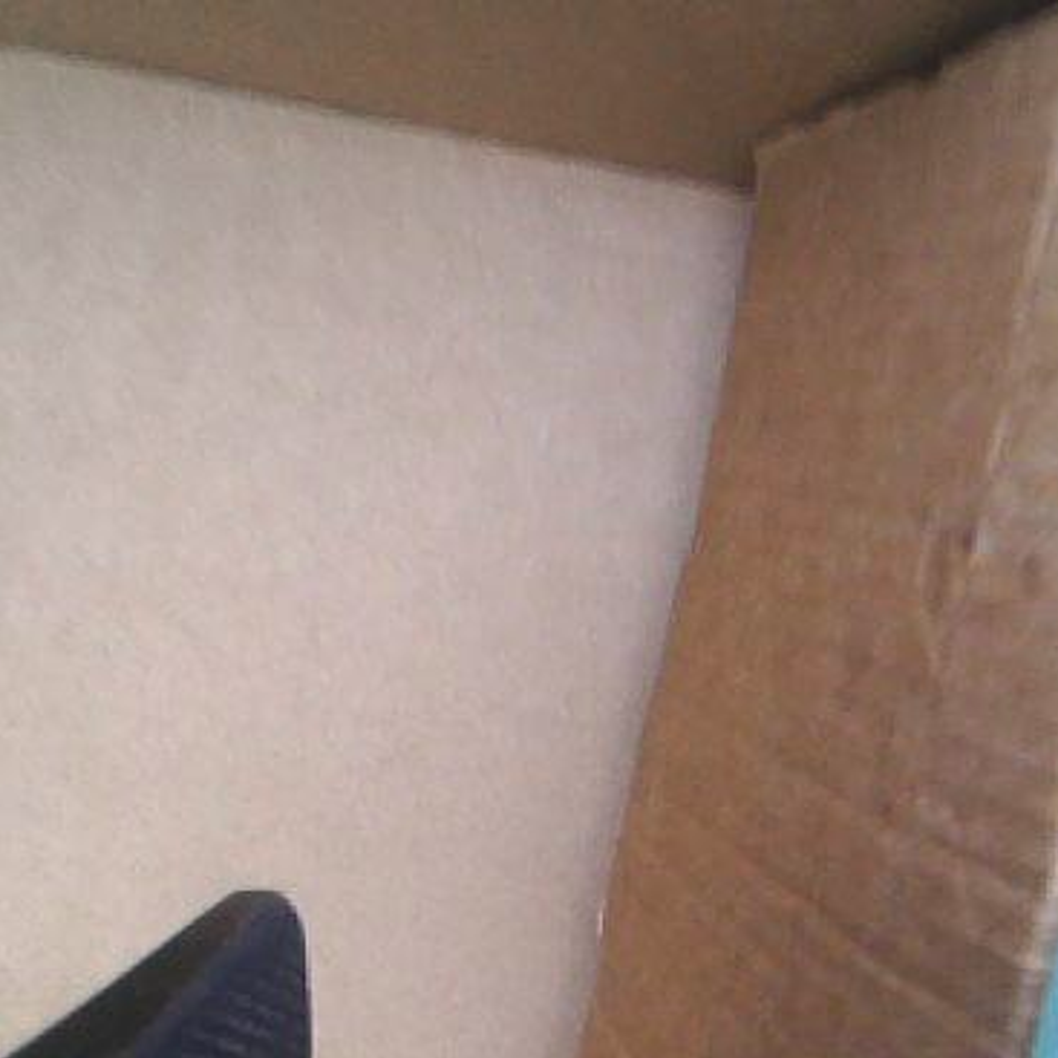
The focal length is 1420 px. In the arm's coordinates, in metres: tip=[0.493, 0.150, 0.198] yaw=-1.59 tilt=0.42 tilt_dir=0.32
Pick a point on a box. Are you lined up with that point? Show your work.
Box: pixel (237, 445)
Spot straight below the gripper: (790, 843)
Gap right in the image ≈ -0.094 m
Gap up in the image ≈ 0.064 m
Image right, in the arm's axes = (cos(yaw), sin(yaw)) = (cos(-1.59), sin(-1.59)) = (-0.019, -1.000)
Image up, in the arm's axes = (-sin(yaw), cos(yaw)) = (1.000, -0.019)
Move = gap right × image right + gap up × image up = -0.094 × (-0.019, -1.000) + 0.064 × (1.000, -0.019) = (0.066, 0.093) m
Target = tip + move = (0.493, 0.150) + (0.066, 0.093) = (0.559, 0.243) m
Distance to move = √(0.066² + 0.093²) = 0.114 m
Lined up (within 0.02 m)? 0.114 ≥ 0.02, so no
